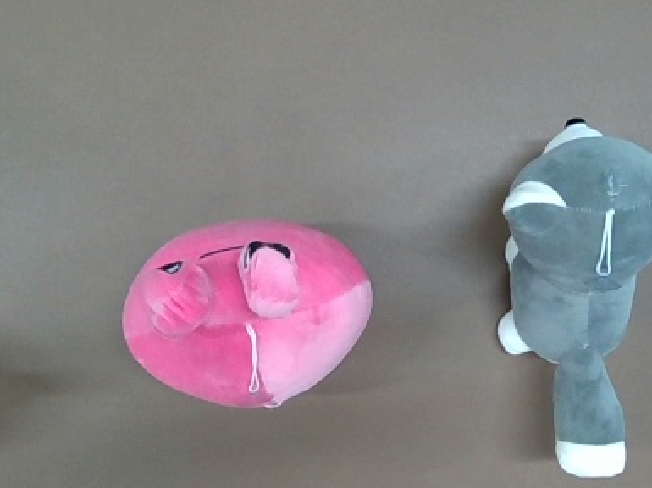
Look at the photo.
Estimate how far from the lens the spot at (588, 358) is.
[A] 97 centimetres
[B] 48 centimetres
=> [B] 48 centimetres
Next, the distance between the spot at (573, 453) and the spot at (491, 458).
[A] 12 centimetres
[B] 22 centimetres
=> [A] 12 centimetres
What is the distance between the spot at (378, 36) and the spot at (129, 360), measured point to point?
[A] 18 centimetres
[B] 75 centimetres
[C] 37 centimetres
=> [C] 37 centimetres
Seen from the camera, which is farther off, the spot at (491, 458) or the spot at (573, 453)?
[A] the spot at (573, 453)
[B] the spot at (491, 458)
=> [B] the spot at (491, 458)
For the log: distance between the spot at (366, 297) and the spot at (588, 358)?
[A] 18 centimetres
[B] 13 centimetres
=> [A] 18 centimetres
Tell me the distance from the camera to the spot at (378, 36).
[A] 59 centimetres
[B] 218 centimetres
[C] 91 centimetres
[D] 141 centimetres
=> [A] 59 centimetres
